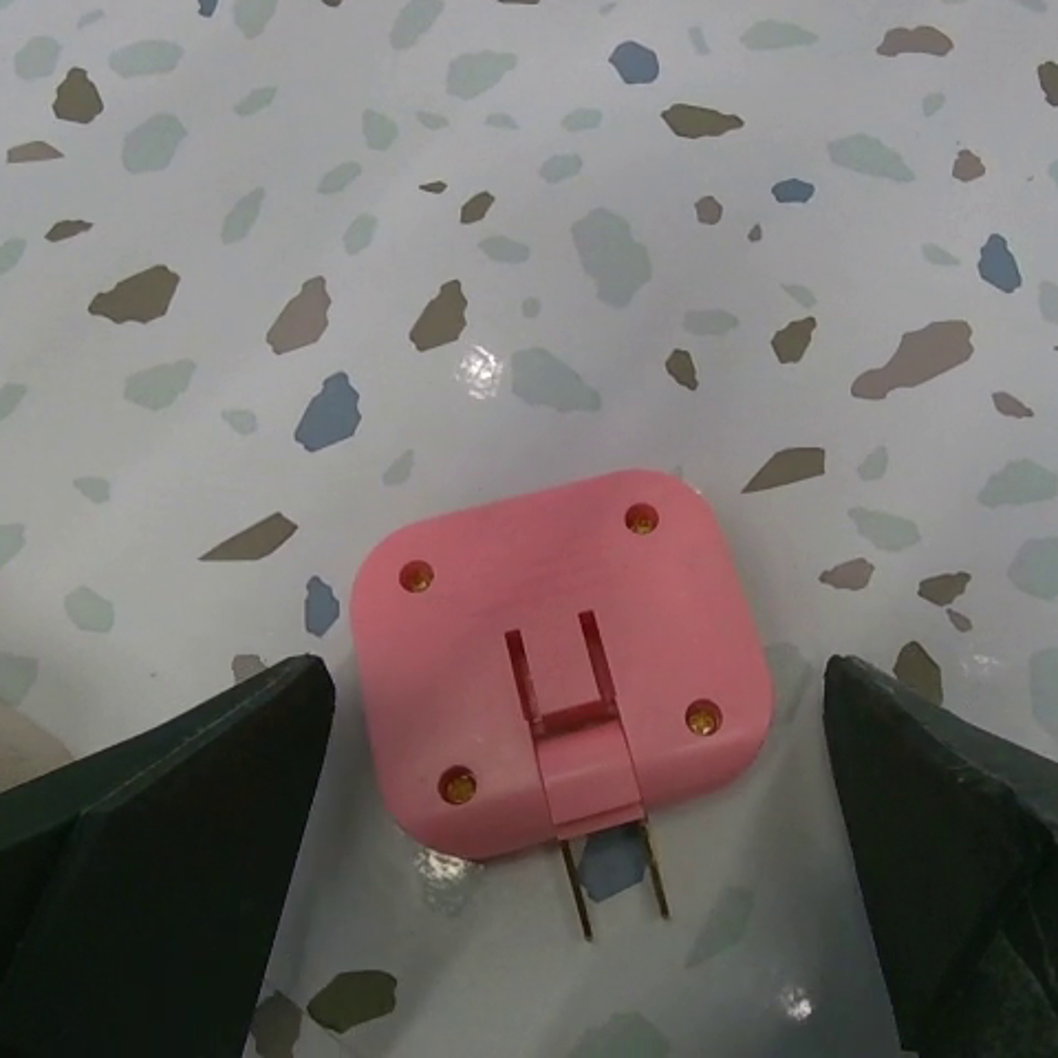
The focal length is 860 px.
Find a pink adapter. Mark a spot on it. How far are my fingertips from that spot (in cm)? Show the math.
Where the fingertips would meet: at (574, 678), depth ≈ 14.8 cm
Pink adapter: at (556, 644), depth ≈ 14.1 cm
Forward = object depth − fingertip depth = 14.1 − 14.8 = -0.7 cm
Right of the fingertips ≈ -0.3 cm
Down from the fingertips ≈ -0.7 cm
Total distance = √(forward² + right² + down²) = √((-0.7)² + (-0.3)² + (-0.7)²) = 1.0 cm
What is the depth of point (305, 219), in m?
0.199
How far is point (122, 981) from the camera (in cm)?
8.5
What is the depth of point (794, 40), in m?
0.221
